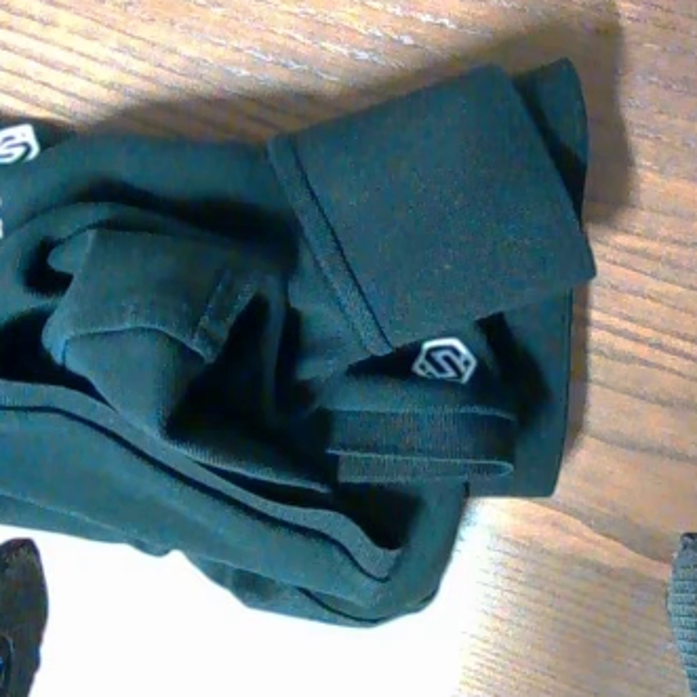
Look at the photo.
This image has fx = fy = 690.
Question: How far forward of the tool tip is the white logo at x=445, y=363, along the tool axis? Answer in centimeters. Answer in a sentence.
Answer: The remaining forward travel before the fingers are even with the white logo at x=445, y=363 is 11.5 centimeters.

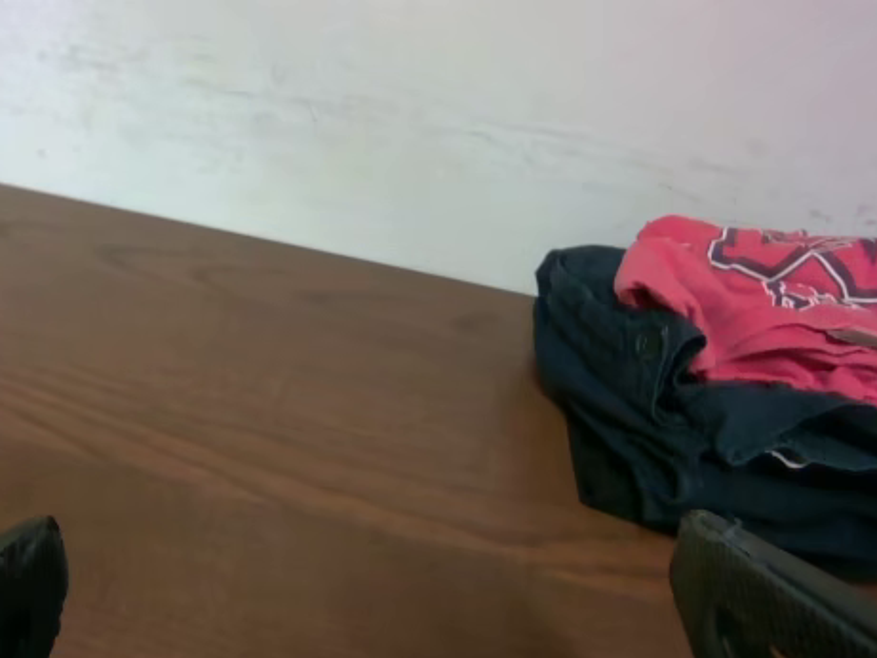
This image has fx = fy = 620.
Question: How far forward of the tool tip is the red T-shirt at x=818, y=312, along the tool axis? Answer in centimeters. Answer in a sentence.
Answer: The remaining forward travel before the fingers are even with the red T-shirt at x=818, y=312 is 23.9 centimeters.

